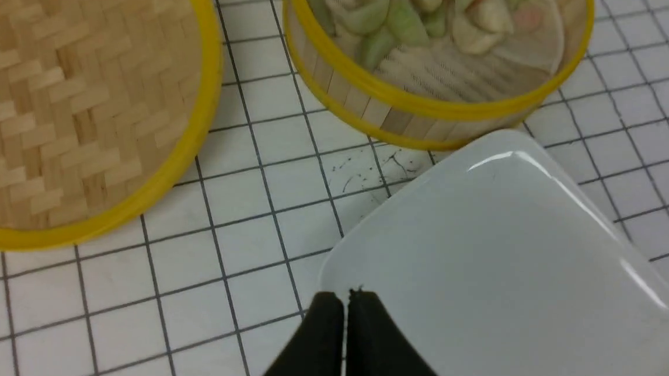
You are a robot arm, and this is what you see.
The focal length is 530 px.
distance from camera to pixel (x=337, y=224)?
a: 63 centimetres
b: 42 centimetres

b

How far back from the lens is pixel (x=339, y=203)?
a: 66 centimetres
b: 42 centimetres
c: 27 centimetres

b

Checking: how far is pixel (x=455, y=11) from my camera right now?
a: 24 centimetres
b: 45 centimetres
c: 86 centimetres
d: 13 centimetres

b

Camera distance of pixel (x=234, y=54)?
a: 20 centimetres
b: 46 centimetres
c: 30 centimetres
d: 13 centimetres

b

